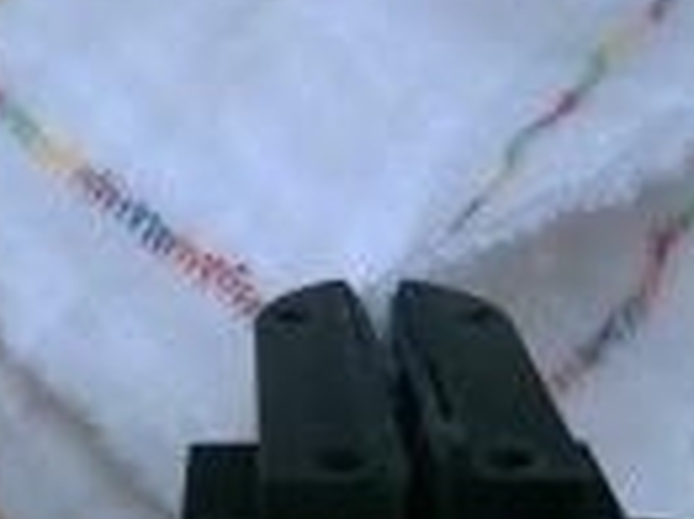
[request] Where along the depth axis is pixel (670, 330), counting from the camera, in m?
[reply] about 0.194 m
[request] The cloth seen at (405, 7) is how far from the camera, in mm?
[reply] about 214 mm
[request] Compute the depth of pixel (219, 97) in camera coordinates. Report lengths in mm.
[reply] about 196 mm
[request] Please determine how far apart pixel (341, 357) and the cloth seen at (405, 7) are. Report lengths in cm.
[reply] about 13.2 cm
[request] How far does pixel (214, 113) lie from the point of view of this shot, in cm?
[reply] about 19.4 cm
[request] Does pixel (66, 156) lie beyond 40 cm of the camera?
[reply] no
